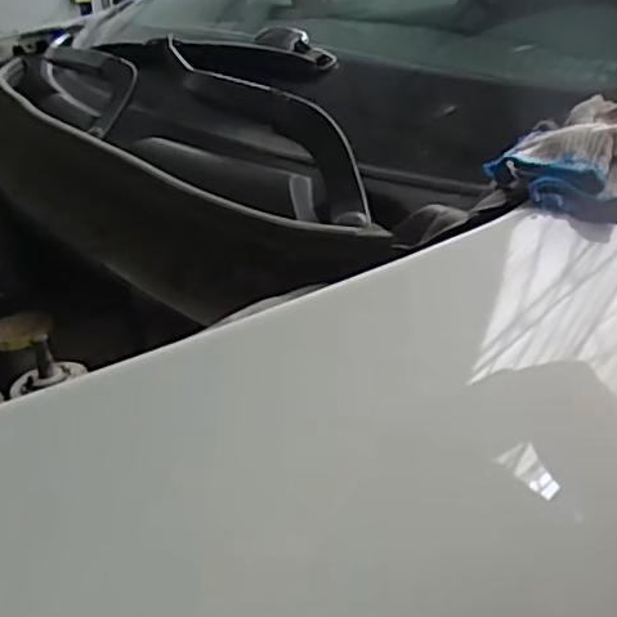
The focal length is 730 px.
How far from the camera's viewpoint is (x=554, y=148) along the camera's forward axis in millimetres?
425

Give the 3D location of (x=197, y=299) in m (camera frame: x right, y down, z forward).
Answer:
(-0.091, -0.009, 0.621)

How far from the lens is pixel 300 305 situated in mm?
377

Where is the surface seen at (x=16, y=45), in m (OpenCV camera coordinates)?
(-0.640, -0.581, 1.639)

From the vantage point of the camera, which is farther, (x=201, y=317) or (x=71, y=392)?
(x=201, y=317)

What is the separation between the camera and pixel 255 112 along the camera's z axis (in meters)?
0.70

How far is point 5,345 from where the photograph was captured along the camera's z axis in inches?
29.63

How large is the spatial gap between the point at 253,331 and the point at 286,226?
199 millimetres

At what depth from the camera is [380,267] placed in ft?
1.27

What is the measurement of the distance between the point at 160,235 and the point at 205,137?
18.1 centimetres

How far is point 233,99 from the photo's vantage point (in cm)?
75.5

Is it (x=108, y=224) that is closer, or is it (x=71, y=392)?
(x=71, y=392)

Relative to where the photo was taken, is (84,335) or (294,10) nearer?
(84,335)

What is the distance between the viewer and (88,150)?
78.0 centimetres

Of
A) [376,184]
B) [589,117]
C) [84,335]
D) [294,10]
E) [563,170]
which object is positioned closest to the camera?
[563,170]

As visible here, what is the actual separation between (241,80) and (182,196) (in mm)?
182

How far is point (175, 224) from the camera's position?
0.64m

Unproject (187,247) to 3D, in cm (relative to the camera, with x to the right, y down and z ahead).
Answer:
(-10.1, -5.2, 62.7)

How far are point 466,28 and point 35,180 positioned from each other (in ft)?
4.50

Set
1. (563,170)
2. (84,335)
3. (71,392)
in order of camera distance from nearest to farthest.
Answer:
(71,392) < (563,170) < (84,335)

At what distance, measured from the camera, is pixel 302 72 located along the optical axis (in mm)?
783

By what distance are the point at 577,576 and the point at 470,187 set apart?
30.0cm

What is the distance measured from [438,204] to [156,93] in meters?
0.52
